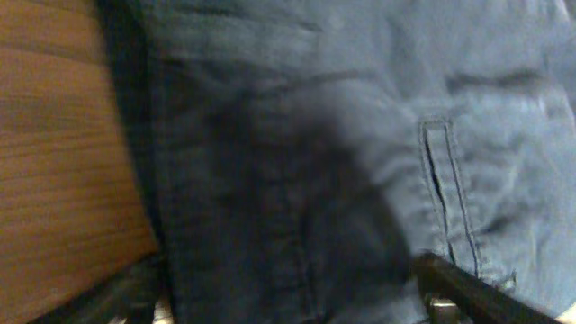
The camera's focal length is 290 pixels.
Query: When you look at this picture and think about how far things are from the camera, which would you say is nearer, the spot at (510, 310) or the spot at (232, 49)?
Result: The spot at (510, 310)
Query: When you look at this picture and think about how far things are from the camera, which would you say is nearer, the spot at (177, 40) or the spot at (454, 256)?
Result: The spot at (177, 40)
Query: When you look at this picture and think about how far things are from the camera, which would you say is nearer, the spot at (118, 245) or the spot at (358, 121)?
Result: The spot at (118, 245)
